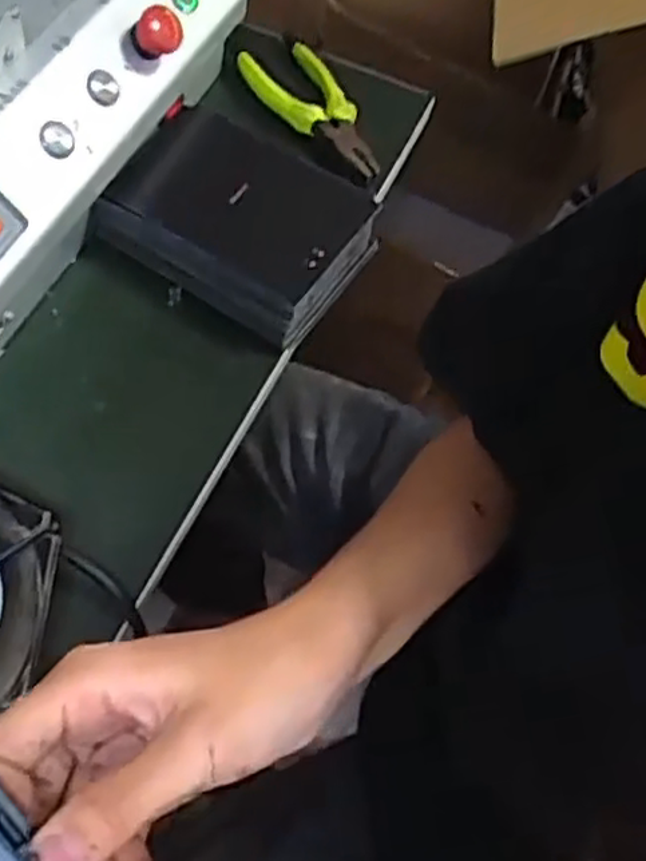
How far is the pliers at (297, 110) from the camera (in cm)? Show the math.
Edge pixels: (243, 51), (372, 179)
Physical span across the line of sight ~ 13.1 cm
Apparent span = sqrt((372 - 243)**2 + (179 - 51)**2) = 182 px
Focal length ~ 860 px
Distance = focal length * physical span / apparent span = 860 * 13.1 / 182 = 61.9 cm
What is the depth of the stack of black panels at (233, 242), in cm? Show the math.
Edge pixels: (133, 156), (345, 287)
Physical span across the line of sight ~ 16.1 cm
Apparent span = sqrt((345 - 133)**2 + (287 - 156)**2) = 249 px
Distance = focal length * physical span / apparent span = 860 * 16.1 / 249 = 55.6 cm
